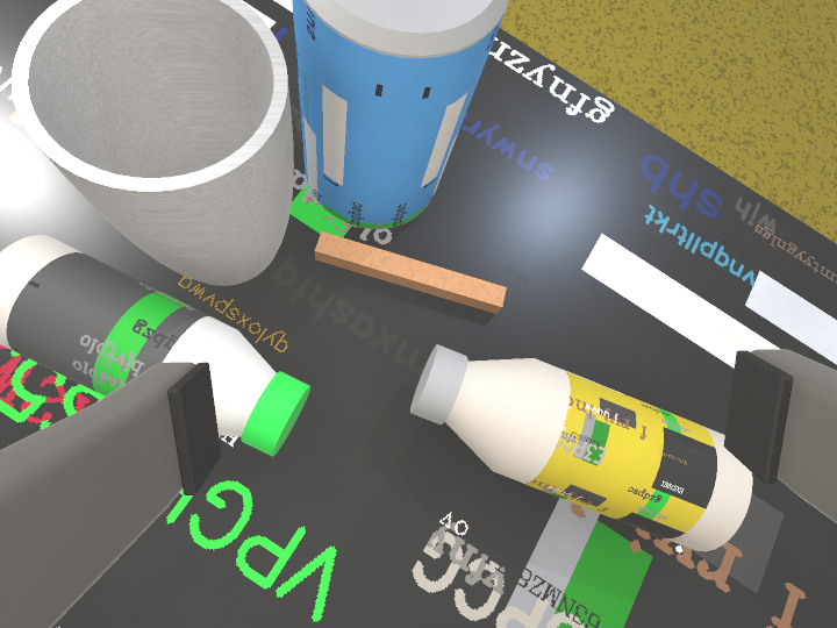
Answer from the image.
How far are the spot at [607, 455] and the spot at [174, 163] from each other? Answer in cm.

around 21.0 cm

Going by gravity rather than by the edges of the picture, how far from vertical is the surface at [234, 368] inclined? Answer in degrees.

around 60°

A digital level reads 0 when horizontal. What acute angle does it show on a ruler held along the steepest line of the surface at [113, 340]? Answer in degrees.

around 9°

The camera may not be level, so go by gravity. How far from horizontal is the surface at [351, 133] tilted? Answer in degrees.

around 90°

